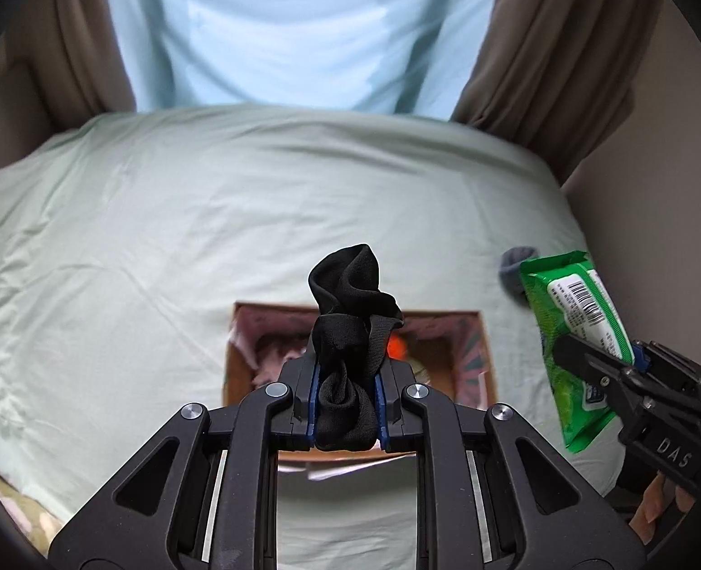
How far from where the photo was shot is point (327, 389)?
0.089 meters

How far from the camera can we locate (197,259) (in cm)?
39.1

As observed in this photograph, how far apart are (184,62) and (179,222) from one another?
655mm

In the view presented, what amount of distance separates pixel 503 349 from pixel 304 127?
0.583m

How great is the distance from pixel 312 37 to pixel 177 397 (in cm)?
89.6

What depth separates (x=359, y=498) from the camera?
0.285m

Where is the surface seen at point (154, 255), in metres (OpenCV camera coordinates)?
(-0.326, -0.045, 0.379)

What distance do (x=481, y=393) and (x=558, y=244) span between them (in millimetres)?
484

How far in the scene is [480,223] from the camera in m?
0.520

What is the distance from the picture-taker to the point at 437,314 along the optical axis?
324mm

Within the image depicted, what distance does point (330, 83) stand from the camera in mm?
700

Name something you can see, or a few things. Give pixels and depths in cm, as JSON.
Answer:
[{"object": "bed", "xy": [165, 216], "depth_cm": 41.2}, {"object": "bunched black sock", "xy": [347, 333], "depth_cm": 9.8}, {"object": "open cardboard box", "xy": [476, 352], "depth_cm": 32.7}]

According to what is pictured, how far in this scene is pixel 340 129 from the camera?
0.532 metres

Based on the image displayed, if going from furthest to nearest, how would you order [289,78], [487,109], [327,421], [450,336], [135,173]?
[289,78], [487,109], [135,173], [450,336], [327,421]

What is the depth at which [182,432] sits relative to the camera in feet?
0.195

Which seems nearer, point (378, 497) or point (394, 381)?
point (394, 381)

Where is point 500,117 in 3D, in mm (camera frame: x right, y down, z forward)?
(422, -460, 590)

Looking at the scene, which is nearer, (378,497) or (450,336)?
(378,497)
